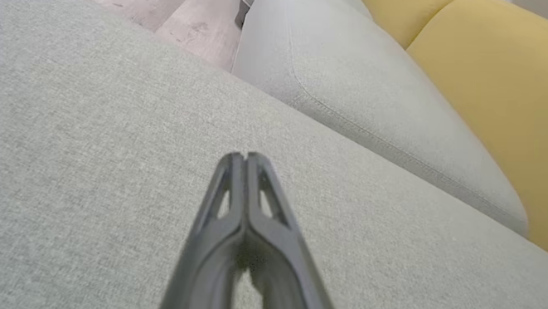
So how far away from us is the surface at (x=386, y=241) in this picture?
30.2 cm.

How far from the camera would you say the surface at (x=506, y=39) is?
117.2 cm.

In terms of distance to the camera, which is greater: the surface at (x=486, y=82) or the surface at (x=474, y=286)?
The surface at (x=486, y=82).

The surface at (x=506, y=39) and the surface at (x=474, y=286): distance?
107.2 cm.

the surface at (x=57, y=278) vs the surface at (x=295, y=252), which is further away
The surface at (x=57, y=278).

Checking: how far is the surface at (x=347, y=112) from my camera right now?
63.9 cm.

What's the straight distance from the surface at (x=486, y=82) over to the surface at (x=295, y=252)?
124.7 cm.

